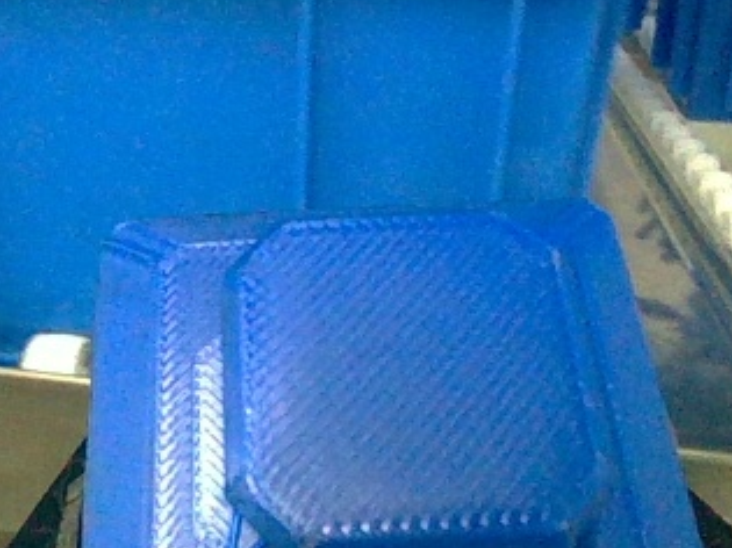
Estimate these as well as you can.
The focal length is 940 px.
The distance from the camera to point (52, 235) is 34.5 cm.
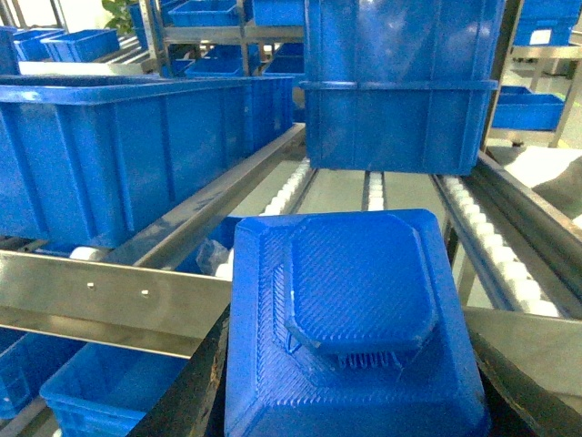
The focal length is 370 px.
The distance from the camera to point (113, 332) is 36.6 cm.
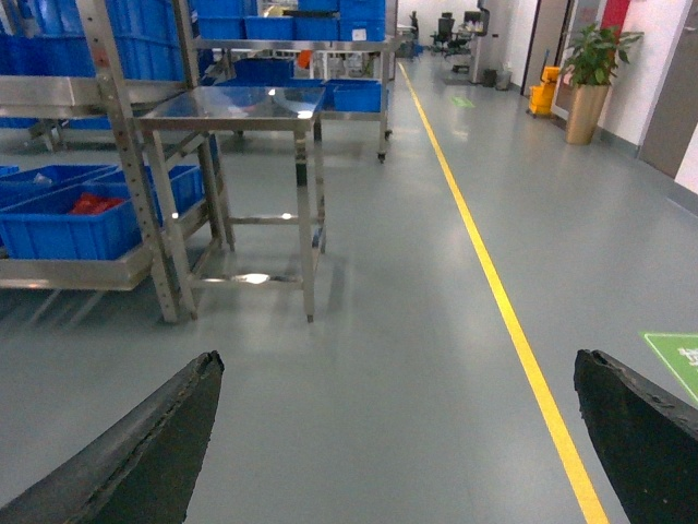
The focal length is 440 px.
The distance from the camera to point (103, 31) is 117.8 cm.
